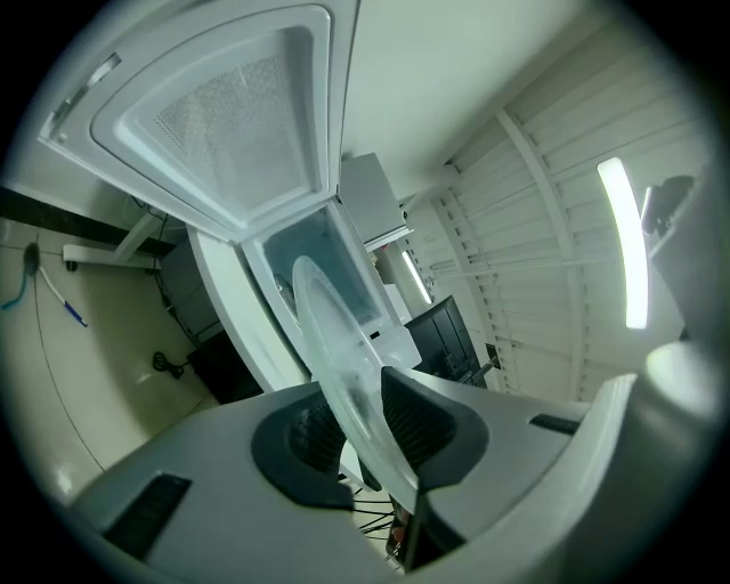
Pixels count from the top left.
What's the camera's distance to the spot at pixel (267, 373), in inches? 9.5 in
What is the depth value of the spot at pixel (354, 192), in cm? 90.1 cm
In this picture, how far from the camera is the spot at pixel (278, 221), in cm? 32.9 cm
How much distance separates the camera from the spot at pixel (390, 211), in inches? 38.8 in
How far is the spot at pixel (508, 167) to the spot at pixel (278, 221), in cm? 215.8 cm
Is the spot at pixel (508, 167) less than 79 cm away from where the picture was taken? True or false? False
